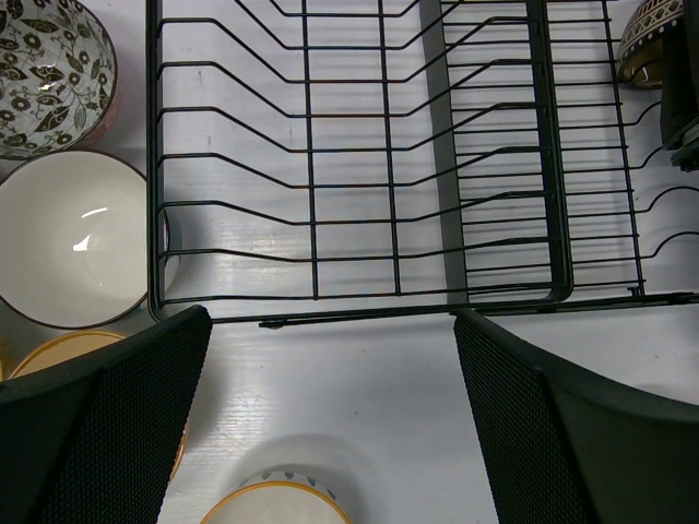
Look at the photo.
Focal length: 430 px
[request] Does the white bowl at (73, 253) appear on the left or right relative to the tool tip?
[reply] left
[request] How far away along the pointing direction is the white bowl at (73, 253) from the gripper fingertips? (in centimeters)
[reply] 12.5
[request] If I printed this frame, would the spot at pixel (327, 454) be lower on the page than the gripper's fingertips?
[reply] yes
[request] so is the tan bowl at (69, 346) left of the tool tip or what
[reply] yes
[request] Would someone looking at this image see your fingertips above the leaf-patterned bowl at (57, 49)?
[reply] no
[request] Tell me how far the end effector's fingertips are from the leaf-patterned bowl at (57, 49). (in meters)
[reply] 0.323
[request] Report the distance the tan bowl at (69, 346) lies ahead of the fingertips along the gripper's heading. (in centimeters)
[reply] 4.7
